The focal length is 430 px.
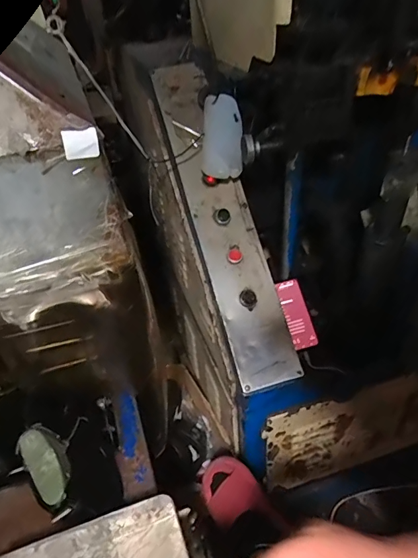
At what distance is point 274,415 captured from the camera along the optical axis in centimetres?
87.3

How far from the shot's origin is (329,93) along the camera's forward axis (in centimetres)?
68.8

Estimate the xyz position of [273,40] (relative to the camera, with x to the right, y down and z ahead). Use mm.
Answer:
(108, -398, 718)

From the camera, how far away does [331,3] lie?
68.6 cm

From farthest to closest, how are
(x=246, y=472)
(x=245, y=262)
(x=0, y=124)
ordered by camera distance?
(x=245, y=262)
(x=246, y=472)
(x=0, y=124)

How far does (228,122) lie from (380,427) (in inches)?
31.54

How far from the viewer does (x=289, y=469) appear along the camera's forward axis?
99.6 cm

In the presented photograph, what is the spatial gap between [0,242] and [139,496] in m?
0.41

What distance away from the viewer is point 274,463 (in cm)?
96.1

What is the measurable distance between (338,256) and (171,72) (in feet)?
1.93

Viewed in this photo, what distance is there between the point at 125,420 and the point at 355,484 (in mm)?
839

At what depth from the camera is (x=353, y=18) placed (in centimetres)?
78.4

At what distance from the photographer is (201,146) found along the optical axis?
89.0 cm

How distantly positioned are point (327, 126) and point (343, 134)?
53mm

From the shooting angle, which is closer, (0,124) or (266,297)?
(0,124)

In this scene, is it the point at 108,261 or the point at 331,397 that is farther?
the point at 331,397

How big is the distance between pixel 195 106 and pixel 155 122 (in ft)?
0.37

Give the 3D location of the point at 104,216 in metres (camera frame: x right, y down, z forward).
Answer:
(-0.106, -0.064, 0.439)

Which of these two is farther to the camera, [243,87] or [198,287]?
[198,287]

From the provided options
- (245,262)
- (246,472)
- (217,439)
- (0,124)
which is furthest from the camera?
(217,439)

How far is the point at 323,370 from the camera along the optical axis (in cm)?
87.5

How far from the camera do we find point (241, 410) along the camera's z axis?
34.82 inches

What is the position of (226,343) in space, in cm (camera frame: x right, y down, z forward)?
(3.5, 12.8, 85.1)
